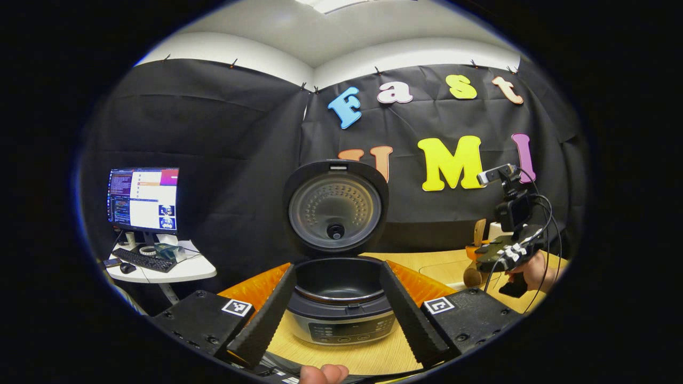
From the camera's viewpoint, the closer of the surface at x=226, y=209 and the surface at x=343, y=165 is the surface at x=343, y=165.
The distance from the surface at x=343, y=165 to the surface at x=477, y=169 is 25.9 in.
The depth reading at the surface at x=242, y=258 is 30.0 in.
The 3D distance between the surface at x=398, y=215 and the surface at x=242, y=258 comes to 33.9 in.
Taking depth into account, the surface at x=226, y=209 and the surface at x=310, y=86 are 47.0 in apart.
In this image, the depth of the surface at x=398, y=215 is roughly 29.5 in.
